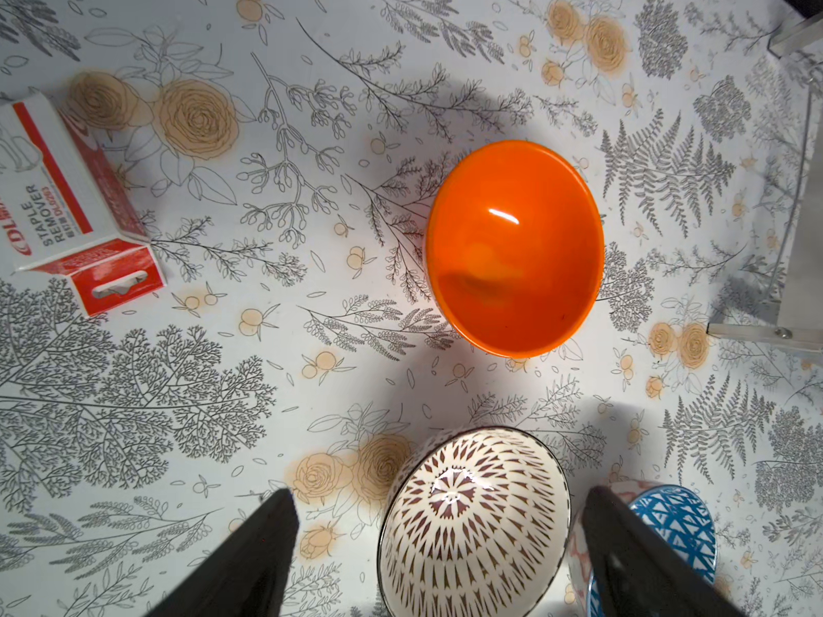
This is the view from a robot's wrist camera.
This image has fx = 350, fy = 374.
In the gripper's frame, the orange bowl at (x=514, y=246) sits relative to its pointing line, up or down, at 16 mm up.
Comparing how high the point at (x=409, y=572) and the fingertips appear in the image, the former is lower.
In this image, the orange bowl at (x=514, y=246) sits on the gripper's right.
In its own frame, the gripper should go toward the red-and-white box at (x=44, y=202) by 165 mm left and 59 mm up.
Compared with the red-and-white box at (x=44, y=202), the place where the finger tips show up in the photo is lower.
